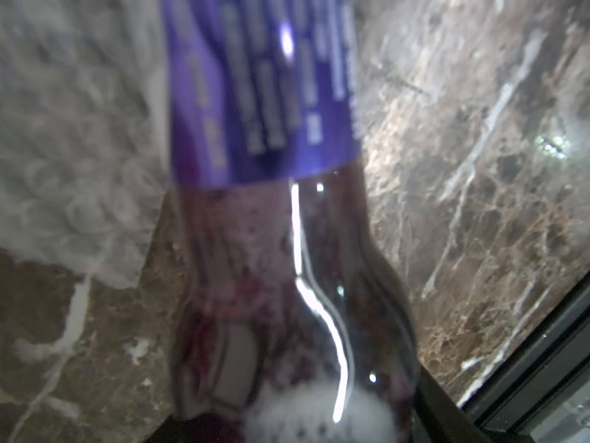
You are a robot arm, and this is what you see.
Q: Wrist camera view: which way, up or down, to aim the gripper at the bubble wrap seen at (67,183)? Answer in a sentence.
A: Head up to aim at the bubble wrap seen at (67,183).
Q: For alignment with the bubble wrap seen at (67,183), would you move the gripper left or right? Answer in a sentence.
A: Pretty sure it's left.
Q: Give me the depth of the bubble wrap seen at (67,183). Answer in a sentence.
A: It's 6.4 cm away.
